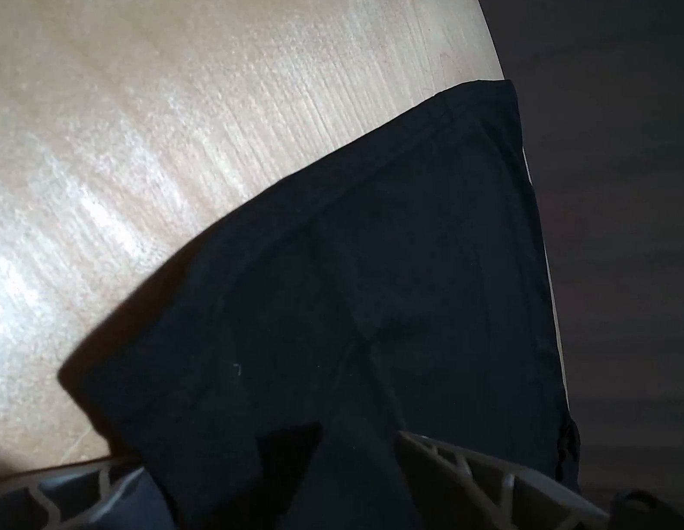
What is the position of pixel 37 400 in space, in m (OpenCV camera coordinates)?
(-0.064, 0.028, 0.075)

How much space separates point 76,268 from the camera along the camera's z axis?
0.285ft

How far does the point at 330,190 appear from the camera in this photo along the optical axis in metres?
0.168

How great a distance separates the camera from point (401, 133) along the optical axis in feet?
0.734

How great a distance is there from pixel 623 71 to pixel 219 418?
1038mm

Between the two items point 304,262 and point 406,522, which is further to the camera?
point 406,522

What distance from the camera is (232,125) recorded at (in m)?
0.133

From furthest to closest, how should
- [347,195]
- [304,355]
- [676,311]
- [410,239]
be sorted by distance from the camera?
[676,311], [410,239], [347,195], [304,355]

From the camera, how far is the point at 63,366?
0.081 meters

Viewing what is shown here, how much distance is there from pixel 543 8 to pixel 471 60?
0.669 m

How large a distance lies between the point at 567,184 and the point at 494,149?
74.1 centimetres

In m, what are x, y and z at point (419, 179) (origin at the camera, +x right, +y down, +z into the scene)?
(0.042, -0.046, 0.236)

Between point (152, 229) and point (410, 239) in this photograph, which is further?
point (410, 239)

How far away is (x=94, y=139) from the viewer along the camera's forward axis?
0.095m

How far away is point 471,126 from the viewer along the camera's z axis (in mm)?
318

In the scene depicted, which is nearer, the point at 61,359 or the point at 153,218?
the point at 61,359

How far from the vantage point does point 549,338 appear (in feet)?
1.503

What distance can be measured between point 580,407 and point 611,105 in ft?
2.667

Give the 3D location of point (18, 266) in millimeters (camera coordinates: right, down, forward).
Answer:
(-67, -1, 76)

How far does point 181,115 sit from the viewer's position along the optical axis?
117 mm

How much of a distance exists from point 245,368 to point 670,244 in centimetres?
111.4

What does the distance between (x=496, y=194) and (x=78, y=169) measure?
31.9 centimetres

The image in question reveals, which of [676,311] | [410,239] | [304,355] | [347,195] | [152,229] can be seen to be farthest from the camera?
[676,311]
